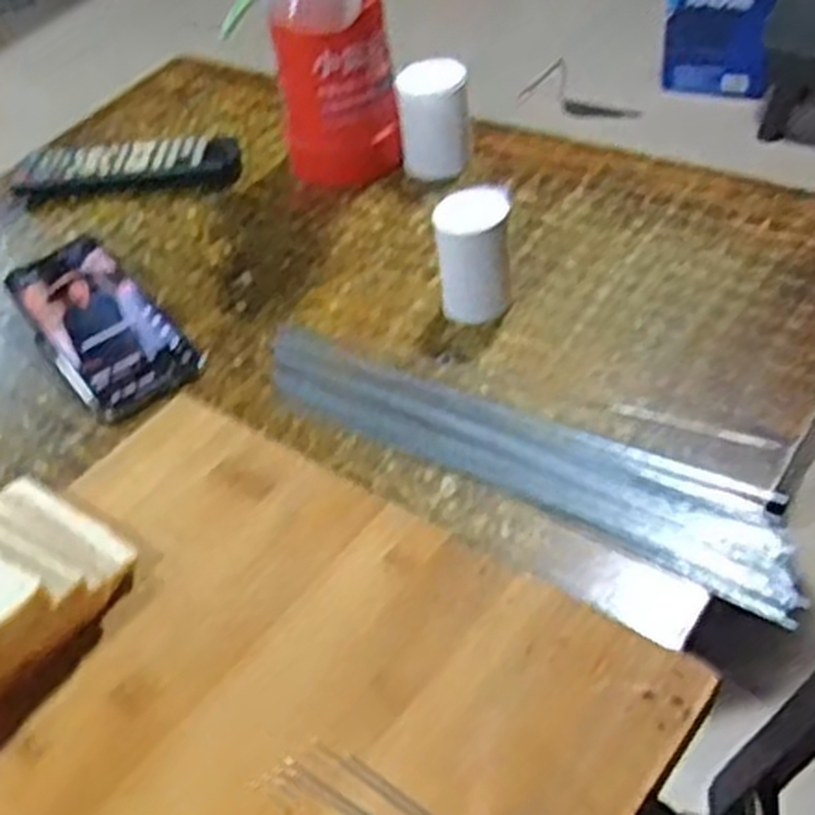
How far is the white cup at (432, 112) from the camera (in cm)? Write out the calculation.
Opposite edges: (429, 58), (437, 183)
Physical span parallel to the image plane ≈ 9.6 cm
Apparent span = √((437 - 429)² + (183 - 58)²) = 125 px
Focal length ≈ 1060 px
Distance from the camera = focal length × physical span / apparent span = 1060 × 9.6 / 125 = 81.4 cm
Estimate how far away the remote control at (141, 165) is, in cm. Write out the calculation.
Opposite edges: (12, 178), (242, 159)
Physical span parallel to the image plane ≈ 18.7 cm
Apparent span = √((242 - 12)² + (178 - 159)²) = 231 px
Distance from the camera = focal length × physical span / apparent span = 1060 × 18.7 / 231 = 85.8 cm
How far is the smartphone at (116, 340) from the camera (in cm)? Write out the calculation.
Opposite edges: (42, 256), (158, 398)
Physical span parallel to the image plane ≈ 12.4 cm
Apparent span = √((158 - 42)² + (398 - 256)²) = 183 px
Distance from the camera = focal length × physical span / apparent span = 1060 × 12.4 / 183 = 71.8 cm
